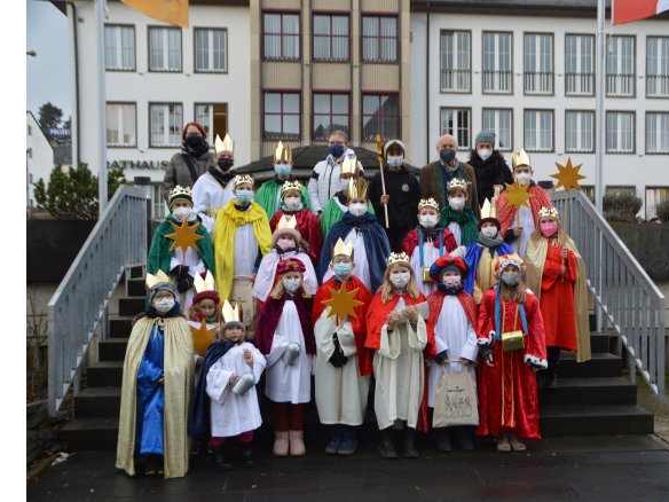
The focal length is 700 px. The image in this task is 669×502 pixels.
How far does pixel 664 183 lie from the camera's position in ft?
99.3

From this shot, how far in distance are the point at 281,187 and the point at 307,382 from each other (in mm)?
2431

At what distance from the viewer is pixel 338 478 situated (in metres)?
5.86

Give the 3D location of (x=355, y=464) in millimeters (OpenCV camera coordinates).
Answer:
(187, 1875, 6175)

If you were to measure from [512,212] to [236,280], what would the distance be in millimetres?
3096

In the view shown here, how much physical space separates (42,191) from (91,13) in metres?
22.7

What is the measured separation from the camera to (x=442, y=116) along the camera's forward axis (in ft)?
98.2

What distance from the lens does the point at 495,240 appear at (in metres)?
6.85

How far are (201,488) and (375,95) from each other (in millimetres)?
24023

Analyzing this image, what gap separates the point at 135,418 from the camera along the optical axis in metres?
5.99

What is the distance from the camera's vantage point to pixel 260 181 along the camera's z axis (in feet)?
38.7

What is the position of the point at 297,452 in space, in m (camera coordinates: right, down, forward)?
(-0.33, 1.82, 6.43)

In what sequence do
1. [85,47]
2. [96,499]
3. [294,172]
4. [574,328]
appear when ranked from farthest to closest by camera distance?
1. [85,47]
2. [294,172]
3. [574,328]
4. [96,499]

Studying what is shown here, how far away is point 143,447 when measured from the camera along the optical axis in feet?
19.4

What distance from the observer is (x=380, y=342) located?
6158 mm

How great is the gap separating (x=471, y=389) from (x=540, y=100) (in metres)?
26.2

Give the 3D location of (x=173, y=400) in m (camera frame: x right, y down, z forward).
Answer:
(-1.32, 1.23, 5.95)

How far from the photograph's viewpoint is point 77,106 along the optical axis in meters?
29.1

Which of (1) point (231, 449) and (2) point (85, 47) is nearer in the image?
(1) point (231, 449)

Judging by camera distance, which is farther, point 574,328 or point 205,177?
point 205,177

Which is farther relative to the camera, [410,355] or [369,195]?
[369,195]

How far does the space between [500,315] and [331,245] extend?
74.3 inches

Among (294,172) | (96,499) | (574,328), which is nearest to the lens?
(96,499)
